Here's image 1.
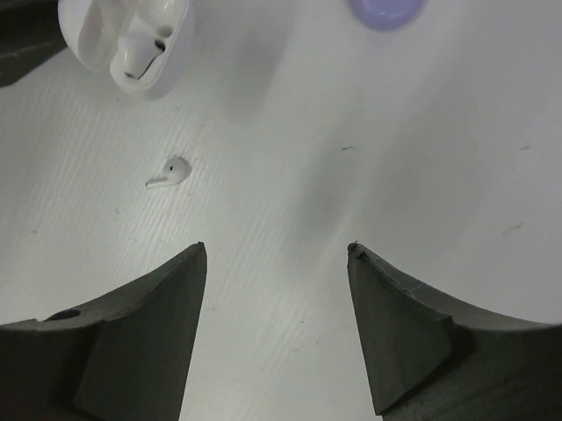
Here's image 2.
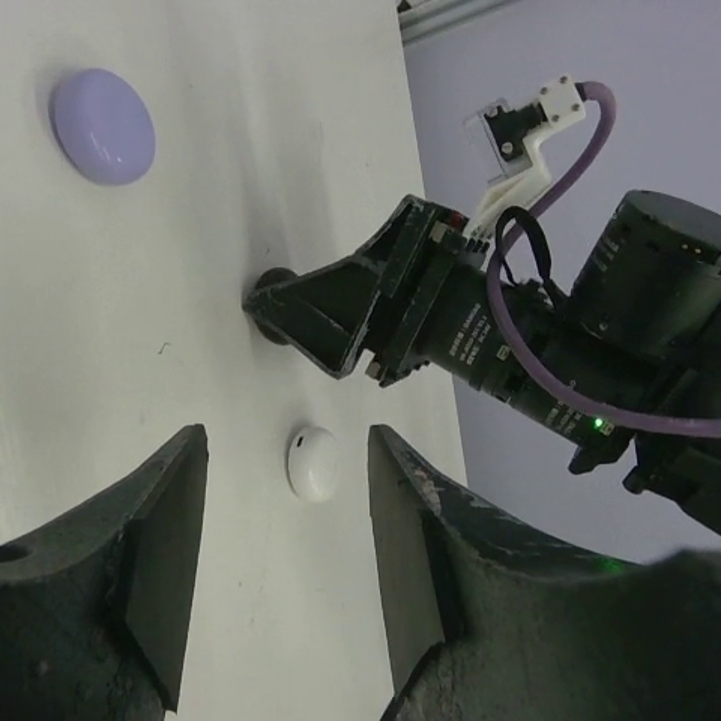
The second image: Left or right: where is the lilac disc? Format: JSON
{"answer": "left"}
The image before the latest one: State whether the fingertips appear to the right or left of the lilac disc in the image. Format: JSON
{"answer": "left"}
